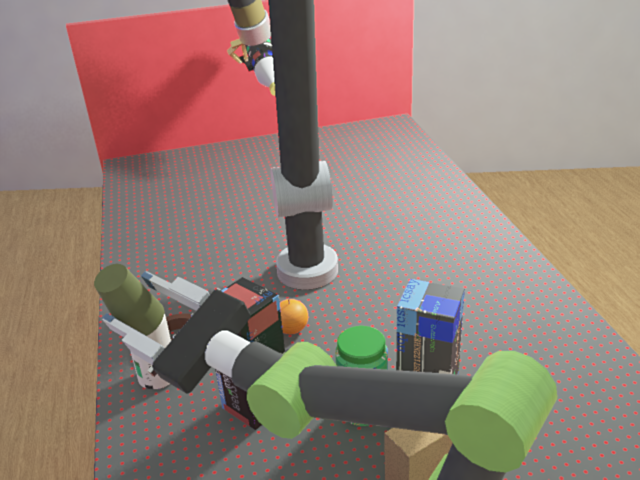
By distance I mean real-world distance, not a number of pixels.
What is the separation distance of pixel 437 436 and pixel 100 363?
586 mm

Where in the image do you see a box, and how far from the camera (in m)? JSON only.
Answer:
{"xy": [429, 328], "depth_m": 0.921}

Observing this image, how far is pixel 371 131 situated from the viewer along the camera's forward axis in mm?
1878

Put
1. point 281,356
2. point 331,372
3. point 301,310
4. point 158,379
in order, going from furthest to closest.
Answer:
point 301,310
point 158,379
point 281,356
point 331,372

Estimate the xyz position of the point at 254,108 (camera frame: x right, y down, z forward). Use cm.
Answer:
(-17.4, -35.0, 184.9)

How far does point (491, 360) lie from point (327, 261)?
27.34 inches

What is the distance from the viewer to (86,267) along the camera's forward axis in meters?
2.992

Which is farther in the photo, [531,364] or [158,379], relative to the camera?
[158,379]

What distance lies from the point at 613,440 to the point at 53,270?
8.379 ft

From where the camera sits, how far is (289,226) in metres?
1.257

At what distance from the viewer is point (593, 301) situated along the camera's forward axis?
2.612 meters

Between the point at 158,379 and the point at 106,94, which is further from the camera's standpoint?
the point at 106,94

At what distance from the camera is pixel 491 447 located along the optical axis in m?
0.591

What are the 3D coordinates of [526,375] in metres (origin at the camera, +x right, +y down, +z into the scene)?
(0.180, 0.118, 0.605)

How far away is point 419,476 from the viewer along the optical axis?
2.887 ft

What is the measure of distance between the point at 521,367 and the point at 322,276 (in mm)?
695

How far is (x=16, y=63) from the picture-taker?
10.725 feet

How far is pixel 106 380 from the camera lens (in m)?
1.119
